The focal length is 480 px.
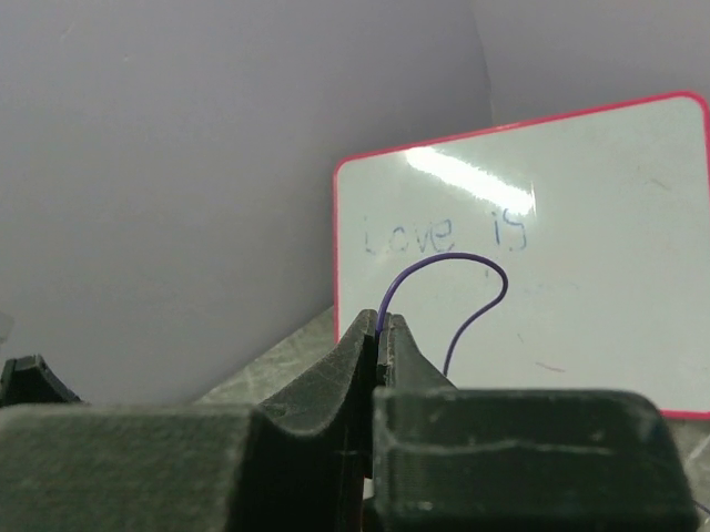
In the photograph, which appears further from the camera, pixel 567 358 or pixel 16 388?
pixel 567 358

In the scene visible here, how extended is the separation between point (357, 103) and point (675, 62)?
14.71 inches

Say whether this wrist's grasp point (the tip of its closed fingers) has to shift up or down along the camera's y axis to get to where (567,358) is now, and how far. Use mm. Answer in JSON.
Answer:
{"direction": "down", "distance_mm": 74}

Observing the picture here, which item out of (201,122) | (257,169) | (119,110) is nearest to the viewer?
(119,110)

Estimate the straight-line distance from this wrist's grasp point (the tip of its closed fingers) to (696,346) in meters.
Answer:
0.390

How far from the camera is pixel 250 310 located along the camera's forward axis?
71.6cm

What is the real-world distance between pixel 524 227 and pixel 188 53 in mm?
407

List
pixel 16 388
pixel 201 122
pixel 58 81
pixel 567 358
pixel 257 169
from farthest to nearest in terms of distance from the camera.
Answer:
pixel 257 169, pixel 201 122, pixel 58 81, pixel 567 358, pixel 16 388

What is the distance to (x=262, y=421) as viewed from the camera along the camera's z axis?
0.123 feet

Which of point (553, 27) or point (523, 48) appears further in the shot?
point (523, 48)

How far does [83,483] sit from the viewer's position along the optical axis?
0.106ft

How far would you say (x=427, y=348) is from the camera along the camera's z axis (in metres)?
0.546

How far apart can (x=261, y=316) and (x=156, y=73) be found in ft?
1.148

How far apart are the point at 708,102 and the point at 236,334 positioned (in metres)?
0.641

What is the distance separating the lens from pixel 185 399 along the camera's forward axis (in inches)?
28.92

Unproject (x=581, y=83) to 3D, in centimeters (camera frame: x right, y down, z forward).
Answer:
(27.4, -22.0, 55.3)

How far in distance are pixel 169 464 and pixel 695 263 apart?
0.488 meters

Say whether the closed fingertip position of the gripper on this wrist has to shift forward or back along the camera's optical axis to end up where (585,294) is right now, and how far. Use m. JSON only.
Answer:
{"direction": "forward", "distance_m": 0.305}

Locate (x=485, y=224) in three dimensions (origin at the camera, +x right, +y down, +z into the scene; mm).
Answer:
(143, -45, 516)

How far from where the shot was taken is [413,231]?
565mm

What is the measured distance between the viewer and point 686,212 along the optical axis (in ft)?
1.338

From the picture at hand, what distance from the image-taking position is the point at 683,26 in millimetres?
406

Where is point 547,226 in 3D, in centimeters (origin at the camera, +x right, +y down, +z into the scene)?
(19.9, -4.0, 47.8)

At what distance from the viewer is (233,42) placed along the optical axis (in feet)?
1.806

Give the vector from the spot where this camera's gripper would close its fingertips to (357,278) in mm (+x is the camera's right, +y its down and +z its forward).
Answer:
(-4, -2, 455)

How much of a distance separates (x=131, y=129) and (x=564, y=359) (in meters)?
0.518

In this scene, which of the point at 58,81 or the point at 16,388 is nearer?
the point at 16,388
